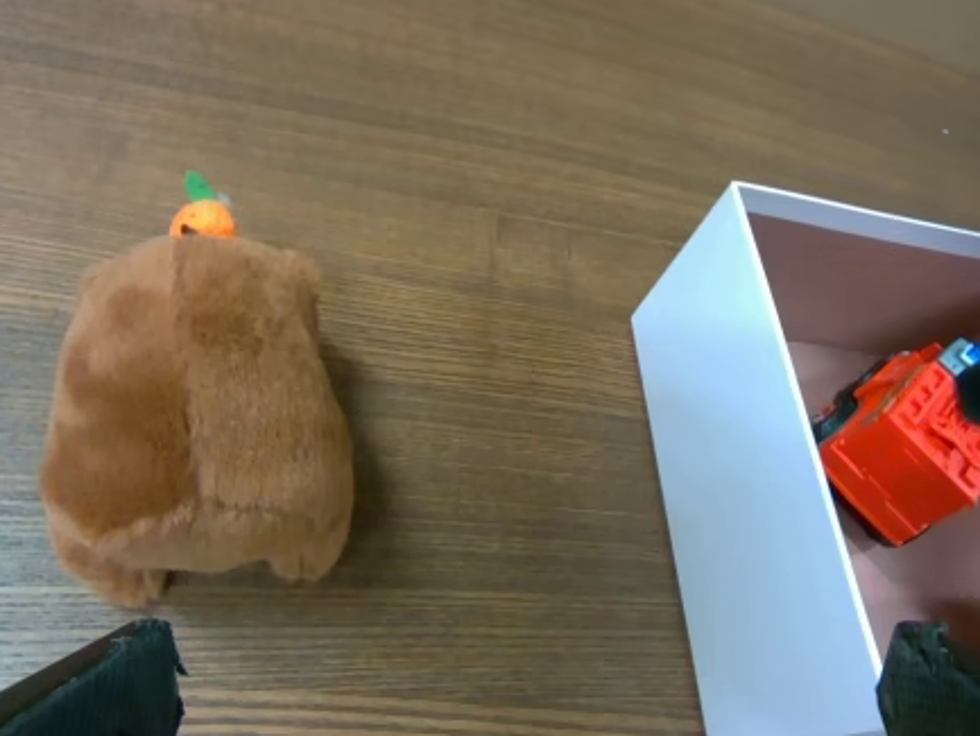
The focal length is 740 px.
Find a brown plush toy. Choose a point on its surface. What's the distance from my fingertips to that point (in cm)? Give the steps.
Where the fingertips would meet: at (525, 657), depth ≈ 9.5 cm
Brown plush toy: at (198, 456), depth ≈ 17.7 cm
Ahead = object depth - fingertip depth = 17.7 - 9.5 = 8.2 cm
Right of the fingertips ≈ -8.0 cm
Down from the fingertips ≈ -2.0 cm
Total distance = sqrt(ahead^2 + right^2 + down^2) = sqrt(8.2^2 + (-8.0)^2 + (-2.0)^2) = 11.6 cm
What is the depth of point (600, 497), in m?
0.295
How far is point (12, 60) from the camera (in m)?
0.307
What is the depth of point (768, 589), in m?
0.226
